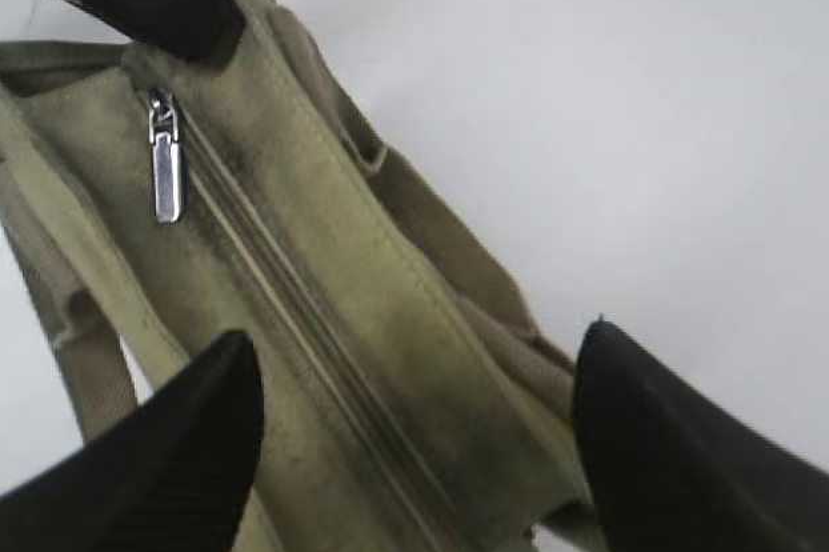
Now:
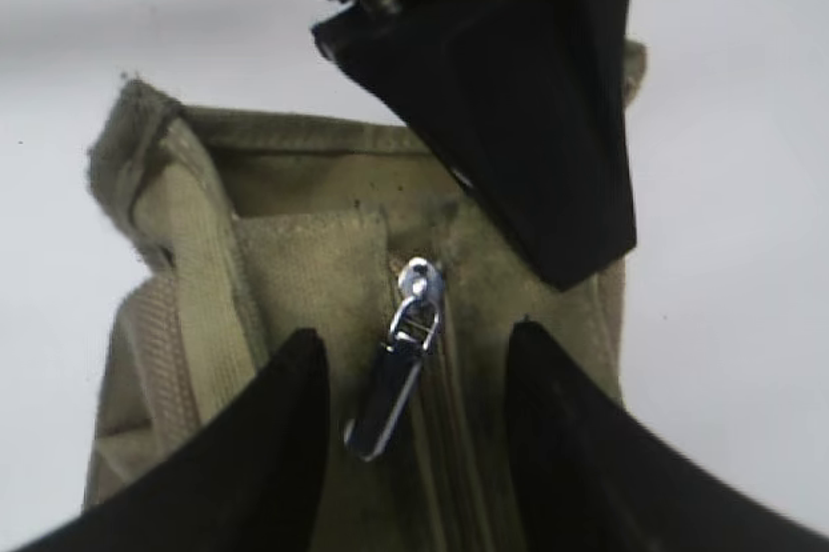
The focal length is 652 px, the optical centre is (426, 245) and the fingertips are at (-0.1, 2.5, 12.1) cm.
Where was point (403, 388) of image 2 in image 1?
[172, 164]
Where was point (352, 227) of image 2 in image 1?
[103, 83]
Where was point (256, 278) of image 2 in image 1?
[47, 133]
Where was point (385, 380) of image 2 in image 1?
[162, 166]
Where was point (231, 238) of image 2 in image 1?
[18, 110]
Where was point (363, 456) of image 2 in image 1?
[170, 219]
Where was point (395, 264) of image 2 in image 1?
[142, 96]
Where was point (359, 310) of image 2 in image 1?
[129, 133]
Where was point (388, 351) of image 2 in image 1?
[155, 148]
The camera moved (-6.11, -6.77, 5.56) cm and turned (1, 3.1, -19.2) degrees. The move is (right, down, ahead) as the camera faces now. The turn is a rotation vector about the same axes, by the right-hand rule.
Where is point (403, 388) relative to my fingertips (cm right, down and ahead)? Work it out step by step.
Same point in image 1: (172, 164)
Lens distortion: small
With the camera's turn undone = (172, 164) rotated by (-1, -3.1, 19.2) degrees = (172, 87)
Shift in y = 87 - 388 = -301 px
Pixels from centre = 87 - 245 = -158 px
Depth = (focal length · move down - pixels from centre · move ahead) / shift = (652 · (-6.77) - (-158) · 5.56) / (-301) = (-4414.04 - (-878.48)) / (-301) = -3535.56 / (-301) = 11.7 cm
Right of the camera = (x - centre x) · depth / focal length = (403 - 426) · 11.7 / 652 = -0.4 cm
Down from the camera = (y - centre y) · depth / focal length = (388 - 245) · 11.7 / 652 = 2.6 cm
From the fingertips = (right, down, depth) - fingertips = (-0.4, 2.6, 11.7) - (-0.1, 2.5, 12.1) = (-0.3, 0.1, -0.4) cm
Would the fingertips close on that exact spot? yes
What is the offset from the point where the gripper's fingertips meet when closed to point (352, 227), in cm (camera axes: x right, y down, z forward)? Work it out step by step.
Same point in image 1: (103, 83)
Lens distortion: small
With the camera's turn undone = (103, 83) rotated by (-1, -3.1, 19.2) degrees = (132, -14)
Shift in y = -14 - 227 = -241 px
Pixels from centre = -14 - 245 = -259 px
Depth = (focal length · move down - pixels from centre · move ahead) / shift = (652 · (-6.77) - (-259) · 5.56) / (-241) = (-4414.04 - (-1440.04)) / (-241) = -2974 / (-241) = 12.3 cm
Right of the camera = (x - centre x) · depth / focal length = (352 - 426) · 12.3 / 652 = -1.4 cm
Down from the camera = (y - centre y) · depth / focal length = (227 - 245) · 12.3 / 652 = -0.3 cm
From the fingertips = (right, down, depth) - fingertips = (-1.4, -0.3, 12.3) - (-0.1, 2.5, 12.1) = (-1.3, -2.8, 0.2) cm
Would the fingertips close on that exact spot? no
